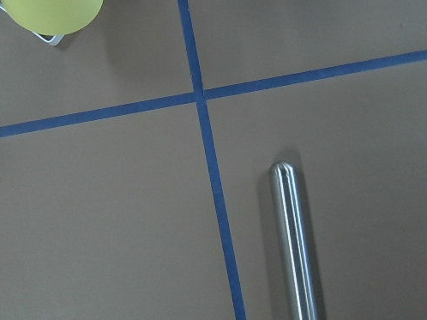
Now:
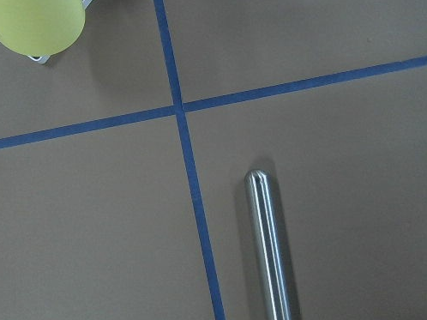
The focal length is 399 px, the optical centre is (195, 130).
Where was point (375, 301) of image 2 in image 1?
[404, 302]
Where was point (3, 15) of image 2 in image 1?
out of view
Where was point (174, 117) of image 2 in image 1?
[194, 104]
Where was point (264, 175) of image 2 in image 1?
[291, 167]
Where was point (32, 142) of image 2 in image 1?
[42, 130]
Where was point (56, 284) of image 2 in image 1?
[67, 280]
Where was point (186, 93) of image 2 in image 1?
[207, 80]
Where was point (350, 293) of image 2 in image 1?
[378, 293]
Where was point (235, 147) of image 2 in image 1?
[259, 137]
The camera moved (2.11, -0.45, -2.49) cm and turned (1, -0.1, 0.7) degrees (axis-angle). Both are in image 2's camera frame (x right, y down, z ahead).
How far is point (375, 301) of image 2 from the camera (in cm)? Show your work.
Same point in image 1: (404, 302)
Lens distortion: small
With the camera's turn undone = (404, 302) rotated by (-1, 0.1, -0.7) degrees = (409, 308)
Parallax in x = 409 − 375 = 34 px
Pixels from centre = 409 − 195 = 214 px
Depth = (focal length × move right − pixels from centre × move ahead) ÷ parallax = (399 × 2.11 − 214 × (-2.49)) ÷ 34 = (841.89 − (-532.86)) ÷ 34 = 1374.75 ÷ 34 = 40.4 cm
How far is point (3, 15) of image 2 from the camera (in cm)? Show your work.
Same point in image 1: out of view, so can't triangulate
Depth ≈ 27.5 cm
